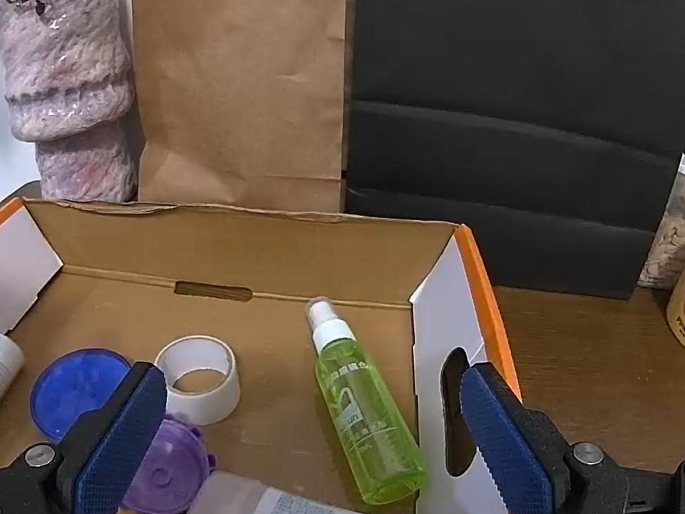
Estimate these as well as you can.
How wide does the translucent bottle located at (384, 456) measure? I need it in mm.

29 mm

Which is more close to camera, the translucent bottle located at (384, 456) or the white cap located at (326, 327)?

the translucent bottle

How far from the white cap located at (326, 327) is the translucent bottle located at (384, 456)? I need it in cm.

8.7 cm

